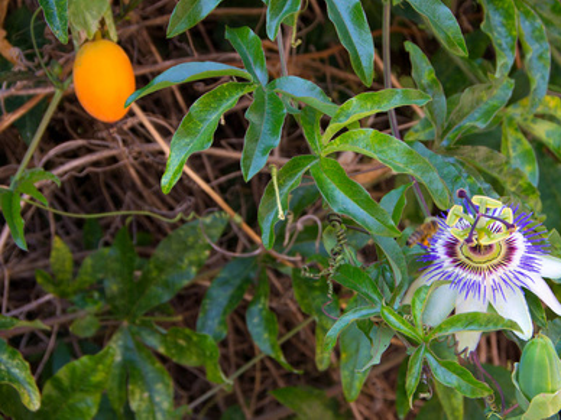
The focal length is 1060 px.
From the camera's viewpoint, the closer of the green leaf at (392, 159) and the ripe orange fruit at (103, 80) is the green leaf.
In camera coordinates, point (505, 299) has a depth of 53.6 cm.
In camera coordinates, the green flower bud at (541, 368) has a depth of 50.6 cm.
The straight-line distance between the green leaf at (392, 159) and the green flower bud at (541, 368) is 12.4 cm.
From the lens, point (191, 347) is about 70.2 cm away.
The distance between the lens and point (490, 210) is 54.0 cm.
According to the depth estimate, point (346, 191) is 52.8 cm from the camera.
